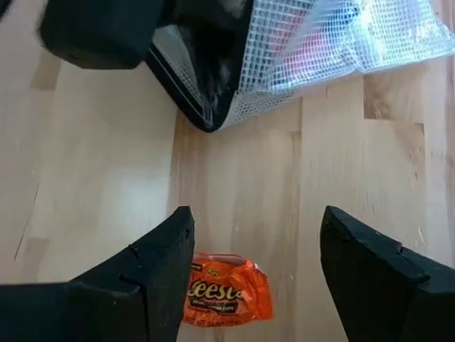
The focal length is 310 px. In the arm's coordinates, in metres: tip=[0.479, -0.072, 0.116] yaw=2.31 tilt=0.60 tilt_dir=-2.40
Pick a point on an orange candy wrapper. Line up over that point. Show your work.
Orange candy wrapper: at (227, 300)
Where the gripper would land: (247, 235)
Gap right in the picture ~ -0.013 m
Gap up in the picture ~ -0.040 m
Picture right, in the arm's axes = (cos(yaw), sin(yaw)) = (cos(2.31), sin(2.31)) = (-0.674, 0.739)
Picture up, in the arm's axes = (-sin(yaw), cos(yaw)) = (-0.739, -0.674)
Move = gap right * picture right + gap up * picture up = -0.013 * (-0.674, 0.739) + (-0.040) * (-0.739, -0.674) = (0.038, 0.017) m
New position = tip + move = (0.479, -0.072) + (0.038, 0.017) = (0.517, -0.055) m
Length of the move = sqrt(0.038**2 + 0.017**2) = 0.042 m
Already lined up (within 0.02 m)? 0.042 >= 0.02, so no
